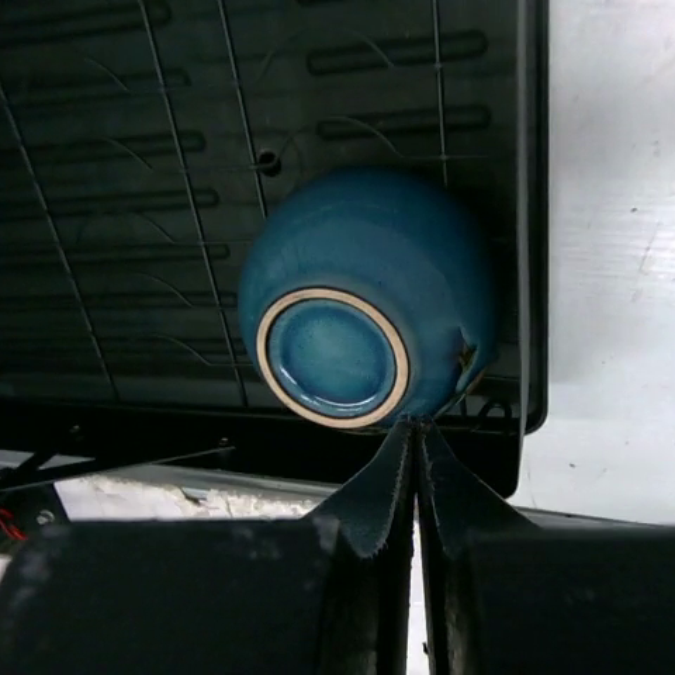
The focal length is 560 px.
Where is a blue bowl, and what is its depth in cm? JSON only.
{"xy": [369, 288], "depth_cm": 20.6}
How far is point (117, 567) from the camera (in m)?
0.03
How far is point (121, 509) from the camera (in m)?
0.47
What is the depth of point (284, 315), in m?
0.21
